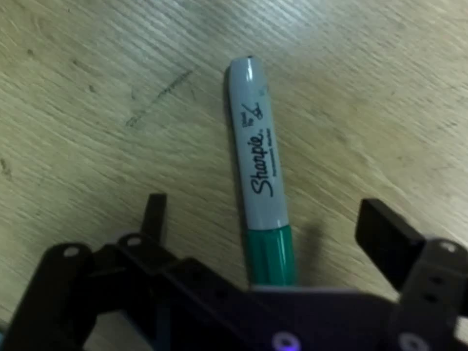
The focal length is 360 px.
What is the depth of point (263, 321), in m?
0.07
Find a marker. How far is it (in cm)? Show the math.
Location: (260, 155)
Opposite edges: (238, 175), (279, 170)
Apparent size = sqrt((279 - 238)^2 + (175 - 170)^2) = 41 px
True size ≈ 2.0 cm
Distance = focal length * true size / apparent size = 360 * 2.0 / 41 = 17.6 cm
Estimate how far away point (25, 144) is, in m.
0.18
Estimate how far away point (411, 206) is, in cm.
19.0
